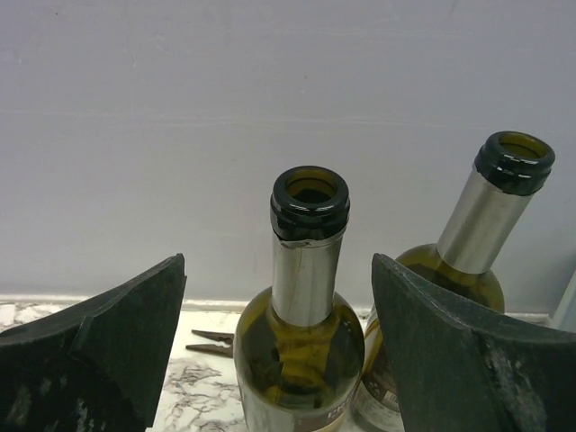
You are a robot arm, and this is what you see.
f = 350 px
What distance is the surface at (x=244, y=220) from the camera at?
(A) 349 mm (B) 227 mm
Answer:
(A) 349 mm
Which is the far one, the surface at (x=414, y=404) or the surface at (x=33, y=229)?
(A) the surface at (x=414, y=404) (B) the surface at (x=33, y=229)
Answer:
(B) the surface at (x=33, y=229)
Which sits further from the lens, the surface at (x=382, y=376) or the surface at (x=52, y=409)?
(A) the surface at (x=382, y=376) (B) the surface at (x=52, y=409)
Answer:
(A) the surface at (x=382, y=376)
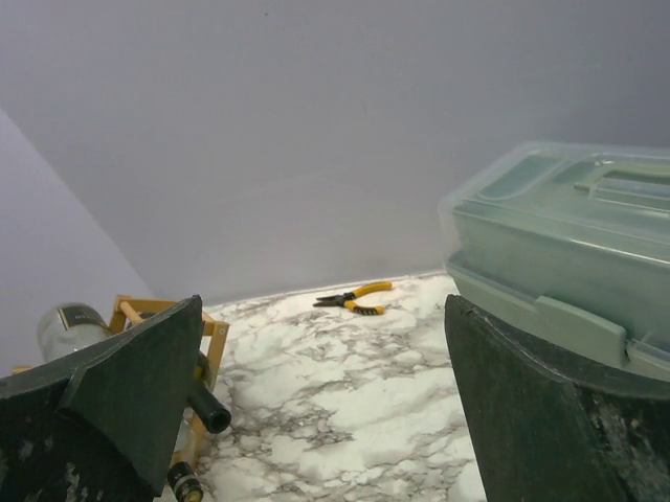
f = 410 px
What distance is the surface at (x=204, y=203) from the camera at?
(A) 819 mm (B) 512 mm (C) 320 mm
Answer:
(A) 819 mm
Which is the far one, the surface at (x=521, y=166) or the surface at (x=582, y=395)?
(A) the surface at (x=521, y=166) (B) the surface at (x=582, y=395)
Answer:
(A) the surface at (x=521, y=166)
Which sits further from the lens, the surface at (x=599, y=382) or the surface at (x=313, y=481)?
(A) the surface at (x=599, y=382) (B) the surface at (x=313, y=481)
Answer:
(B) the surface at (x=313, y=481)
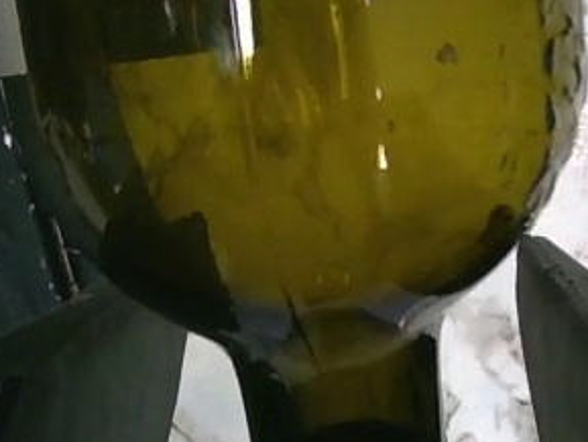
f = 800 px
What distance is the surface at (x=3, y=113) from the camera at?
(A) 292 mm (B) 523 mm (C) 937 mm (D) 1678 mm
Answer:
(A) 292 mm
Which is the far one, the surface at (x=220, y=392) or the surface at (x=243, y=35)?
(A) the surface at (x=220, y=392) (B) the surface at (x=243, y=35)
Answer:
(A) the surface at (x=220, y=392)
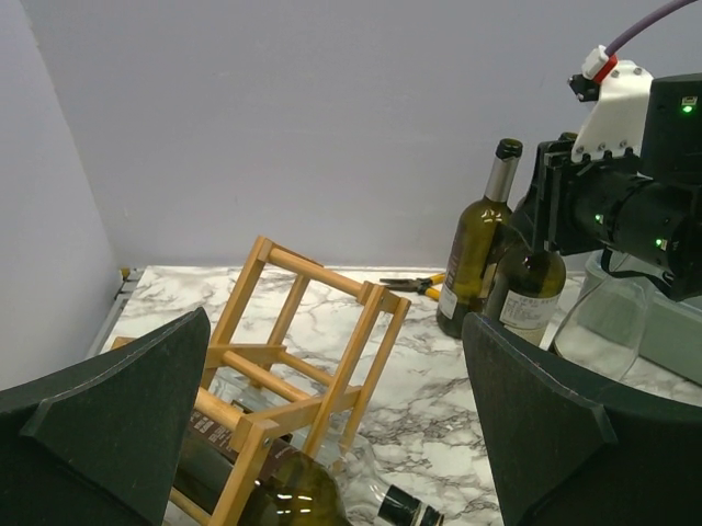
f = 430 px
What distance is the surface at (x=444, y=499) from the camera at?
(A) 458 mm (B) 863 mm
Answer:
(A) 458 mm
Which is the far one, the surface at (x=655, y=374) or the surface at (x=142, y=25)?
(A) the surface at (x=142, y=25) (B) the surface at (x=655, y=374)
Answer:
(B) the surface at (x=655, y=374)
